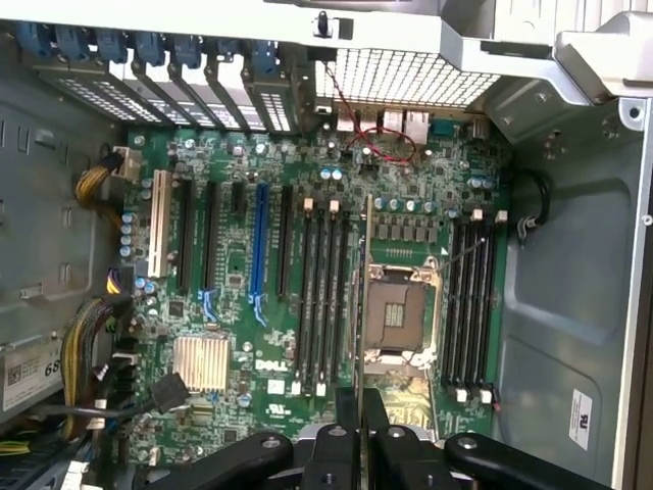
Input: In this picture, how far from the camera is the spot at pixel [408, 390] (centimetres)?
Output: 34.1 cm
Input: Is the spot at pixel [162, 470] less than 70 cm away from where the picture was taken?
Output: yep
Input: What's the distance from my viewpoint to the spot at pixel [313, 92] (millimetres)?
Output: 287 mm
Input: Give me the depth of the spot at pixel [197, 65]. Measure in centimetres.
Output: 21.9 cm
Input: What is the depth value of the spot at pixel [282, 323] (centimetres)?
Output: 33.8 cm
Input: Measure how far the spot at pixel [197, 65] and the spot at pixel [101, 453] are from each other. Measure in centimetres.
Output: 28.4 cm
